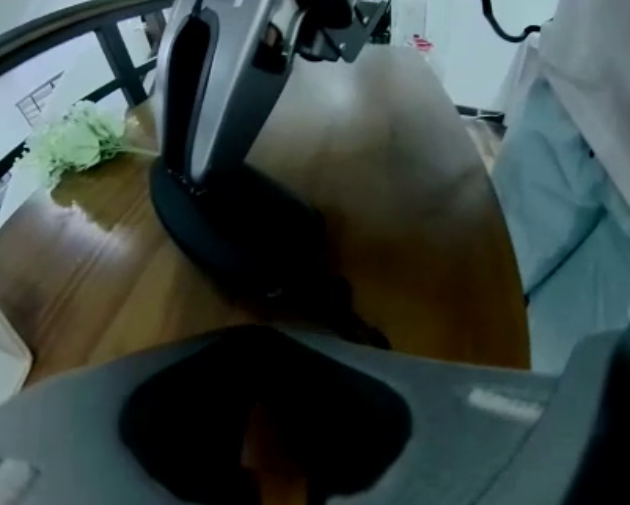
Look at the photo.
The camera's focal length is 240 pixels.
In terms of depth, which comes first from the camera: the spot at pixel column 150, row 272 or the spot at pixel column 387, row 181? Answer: The spot at pixel column 150, row 272 and the spot at pixel column 387, row 181 differ in depth, and the closer of them is the spot at pixel column 150, row 272.
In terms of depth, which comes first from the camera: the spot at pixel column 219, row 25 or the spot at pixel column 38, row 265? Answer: The spot at pixel column 219, row 25 and the spot at pixel column 38, row 265 differ in depth, and the closer of them is the spot at pixel column 219, row 25.
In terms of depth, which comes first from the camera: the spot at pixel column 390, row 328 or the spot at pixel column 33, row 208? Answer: The spot at pixel column 390, row 328 and the spot at pixel column 33, row 208 differ in depth, and the closer of them is the spot at pixel column 390, row 328.
